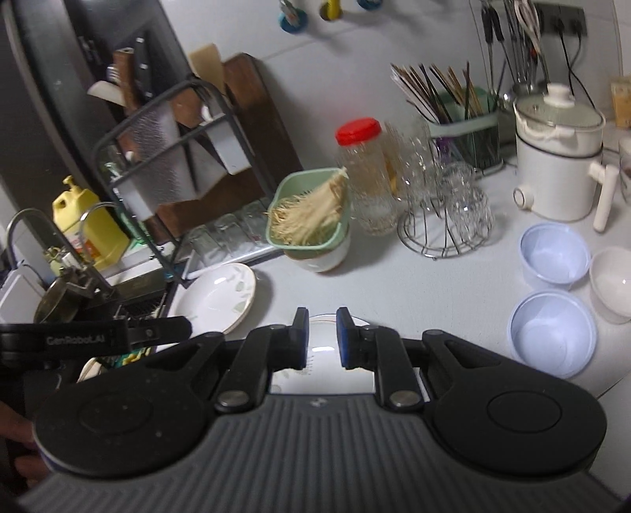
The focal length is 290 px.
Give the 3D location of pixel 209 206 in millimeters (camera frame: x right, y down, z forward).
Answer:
(-241, -78, 606)

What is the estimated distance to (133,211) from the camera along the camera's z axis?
49.5 cm

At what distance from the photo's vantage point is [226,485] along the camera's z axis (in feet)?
0.10

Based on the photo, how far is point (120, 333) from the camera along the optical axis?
0.13 m

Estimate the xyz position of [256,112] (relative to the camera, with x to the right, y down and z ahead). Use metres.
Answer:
(-0.121, -0.249, 0.513)

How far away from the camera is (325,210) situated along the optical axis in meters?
0.41

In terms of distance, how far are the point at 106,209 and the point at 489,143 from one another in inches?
43.46

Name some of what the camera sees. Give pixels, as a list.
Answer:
- stacked plates [338, 372]

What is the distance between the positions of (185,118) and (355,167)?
307 mm

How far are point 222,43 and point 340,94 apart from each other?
27.0cm

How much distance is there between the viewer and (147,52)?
32.5 centimetres

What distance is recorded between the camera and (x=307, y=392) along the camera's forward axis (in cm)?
34.1

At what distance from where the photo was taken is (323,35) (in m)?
0.47

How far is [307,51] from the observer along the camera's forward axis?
492 millimetres

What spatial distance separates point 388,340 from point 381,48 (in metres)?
0.59

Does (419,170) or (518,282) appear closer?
(518,282)

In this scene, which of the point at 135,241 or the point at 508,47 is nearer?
the point at 508,47

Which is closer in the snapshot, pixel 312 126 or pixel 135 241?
pixel 312 126
